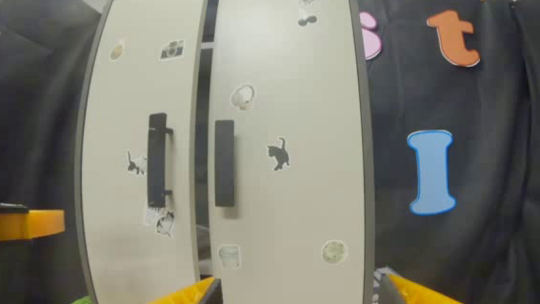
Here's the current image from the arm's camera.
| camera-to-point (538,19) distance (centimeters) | 72.1 |
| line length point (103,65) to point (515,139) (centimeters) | 124.4 |
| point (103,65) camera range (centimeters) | 48.7 |
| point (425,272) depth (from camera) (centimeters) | 88.4 |
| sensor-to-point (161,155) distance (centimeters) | 42.5 |
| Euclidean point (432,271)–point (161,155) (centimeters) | 96.4 |
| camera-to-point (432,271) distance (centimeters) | 87.9 |
